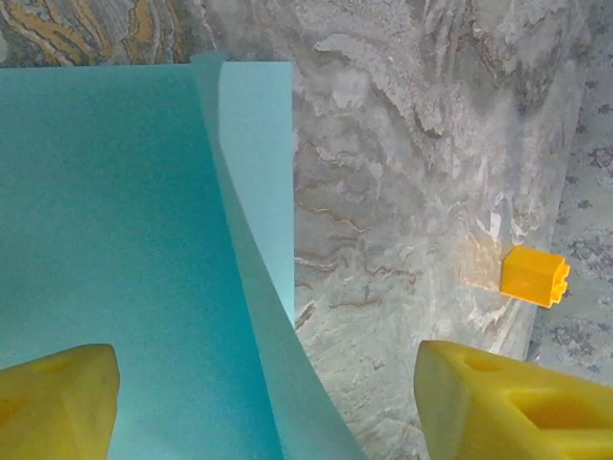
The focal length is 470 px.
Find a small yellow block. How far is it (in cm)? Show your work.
Pixel: (535, 274)
Endpoints: (528, 301), (540, 251)
Apparent size = sqrt((540 - 528)**2 + (301 - 251)**2) = 51 px
True size ~ 4.3 cm
Depth = focal length * true size / apparent size = 470 * 4.3 / 51 = 39.6 cm
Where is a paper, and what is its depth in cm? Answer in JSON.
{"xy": [109, 238], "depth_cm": 10.9}
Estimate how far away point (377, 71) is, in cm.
19.0
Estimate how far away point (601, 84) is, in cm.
54.6
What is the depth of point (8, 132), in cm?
9.2
